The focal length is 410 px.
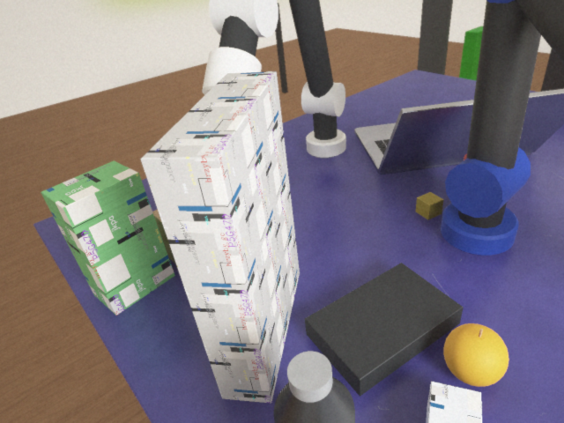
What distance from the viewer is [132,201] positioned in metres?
0.514

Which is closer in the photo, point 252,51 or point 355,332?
point 355,332

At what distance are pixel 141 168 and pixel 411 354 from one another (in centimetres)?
261.0

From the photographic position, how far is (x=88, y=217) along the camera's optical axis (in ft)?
1.573

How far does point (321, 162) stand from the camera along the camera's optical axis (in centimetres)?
84.8

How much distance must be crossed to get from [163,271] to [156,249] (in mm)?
40

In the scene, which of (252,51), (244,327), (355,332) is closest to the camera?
(244,327)

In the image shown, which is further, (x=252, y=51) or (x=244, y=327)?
(x=252, y=51)

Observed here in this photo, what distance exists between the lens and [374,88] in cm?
120.3

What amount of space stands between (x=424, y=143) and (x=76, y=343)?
1.491 metres

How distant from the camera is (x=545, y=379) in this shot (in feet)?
1.322

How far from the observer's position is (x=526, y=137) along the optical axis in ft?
2.339

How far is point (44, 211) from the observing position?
2.432 metres

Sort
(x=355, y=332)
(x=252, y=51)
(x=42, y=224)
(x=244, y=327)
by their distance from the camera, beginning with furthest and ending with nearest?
(x=42, y=224) → (x=252, y=51) → (x=355, y=332) → (x=244, y=327)

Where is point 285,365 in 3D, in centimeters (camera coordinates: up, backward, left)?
(-17.3, -45.6, -0.5)

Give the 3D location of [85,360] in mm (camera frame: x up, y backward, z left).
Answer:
(-539, -1508, 704)

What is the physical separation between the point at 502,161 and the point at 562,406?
28.1 centimetres

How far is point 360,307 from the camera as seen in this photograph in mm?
473

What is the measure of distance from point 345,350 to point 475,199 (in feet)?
0.888

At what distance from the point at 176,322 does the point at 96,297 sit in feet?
0.454

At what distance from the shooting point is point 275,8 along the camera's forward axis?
57.2cm

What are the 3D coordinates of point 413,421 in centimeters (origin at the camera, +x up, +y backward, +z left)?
(-20.4, -38.6, -12.8)
